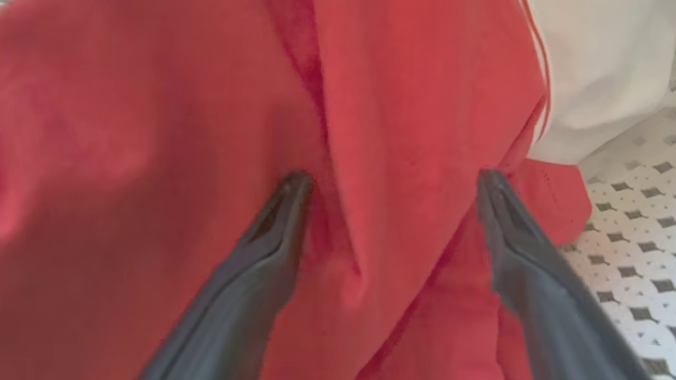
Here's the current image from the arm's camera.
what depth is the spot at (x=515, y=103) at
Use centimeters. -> It's 10.9 cm away.
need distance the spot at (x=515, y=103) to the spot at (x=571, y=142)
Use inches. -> Estimated: 2.3 in.
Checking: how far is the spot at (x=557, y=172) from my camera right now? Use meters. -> Looks like 0.155 m.
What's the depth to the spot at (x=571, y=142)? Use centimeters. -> Roughly 15.1 cm.
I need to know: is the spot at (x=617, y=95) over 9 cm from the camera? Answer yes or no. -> yes
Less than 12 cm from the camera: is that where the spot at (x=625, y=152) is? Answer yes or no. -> no
